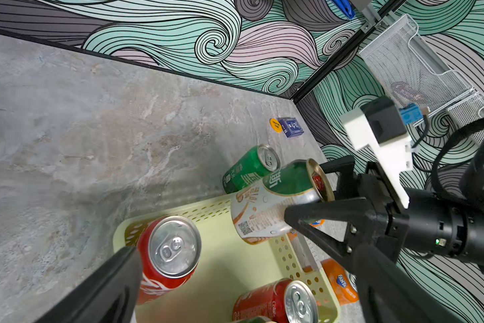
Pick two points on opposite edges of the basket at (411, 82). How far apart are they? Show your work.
Actual size ~ 26.0 cm
Edges: (381, 33), (444, 107)
Apparent size = sqrt((444 - 381)**2 + (107 - 33)**2) = 97 px
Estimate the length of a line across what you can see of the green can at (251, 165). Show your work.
Actual size ~ 12.0 cm
Edges: (222, 181), (276, 152)
Apparent size = sqrt((276 - 222)**2 + (181 - 152)**2) = 61 px
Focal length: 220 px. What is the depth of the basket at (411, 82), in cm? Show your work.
Depth = focal length * actual size / apparent size = 220 * 26.0 / 97 = 59.0 cm
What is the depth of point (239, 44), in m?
0.627
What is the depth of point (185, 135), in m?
0.467
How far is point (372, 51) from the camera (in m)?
0.693
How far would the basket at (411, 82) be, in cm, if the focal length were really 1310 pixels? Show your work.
Depth = focal length * actual size / apparent size = 1310 * 26.0 / 97 = 351.1 cm
